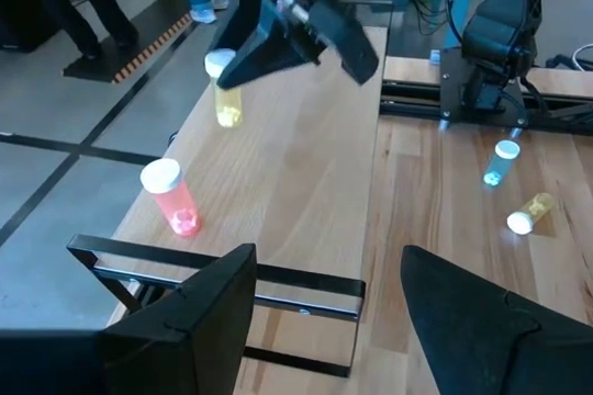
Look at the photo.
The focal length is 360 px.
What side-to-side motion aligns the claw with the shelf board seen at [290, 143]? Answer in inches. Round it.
That's 1 in to the left.

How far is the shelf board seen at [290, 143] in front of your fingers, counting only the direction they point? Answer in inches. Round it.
Approx. 9 in.

